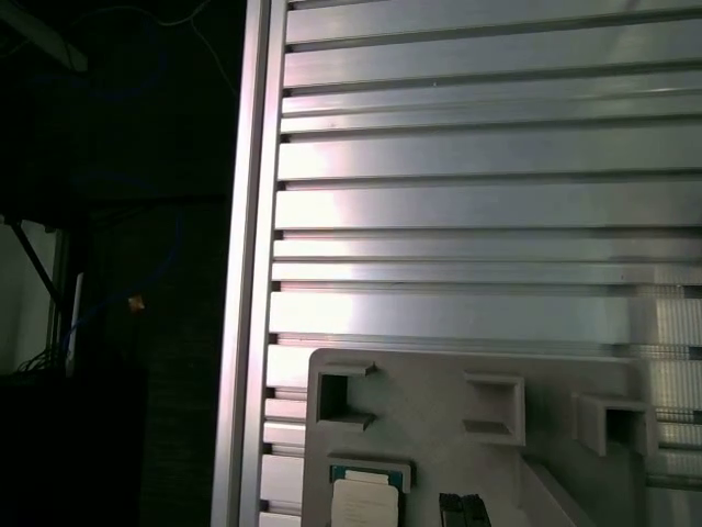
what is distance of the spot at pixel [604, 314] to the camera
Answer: Depth: 29.5 centimeters.
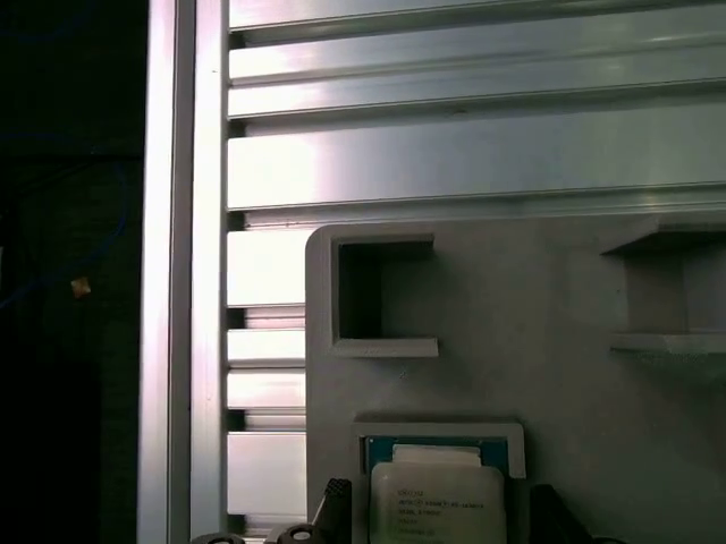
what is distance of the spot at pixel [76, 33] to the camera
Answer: Depth: 117.5 centimeters.
